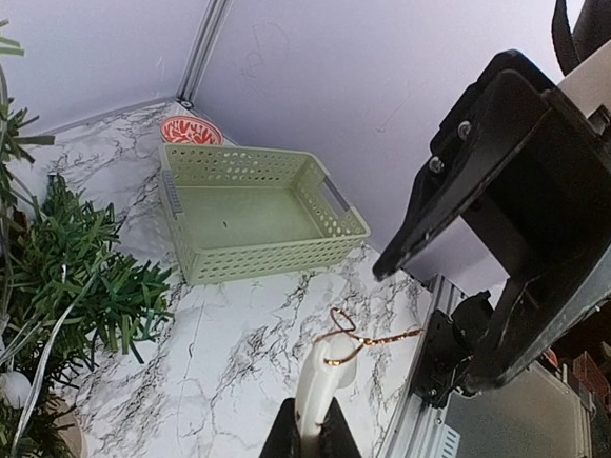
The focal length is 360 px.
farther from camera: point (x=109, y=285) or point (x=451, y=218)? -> Point (x=109, y=285)
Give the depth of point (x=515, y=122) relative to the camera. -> 92mm
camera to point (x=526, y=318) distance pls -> 106mm
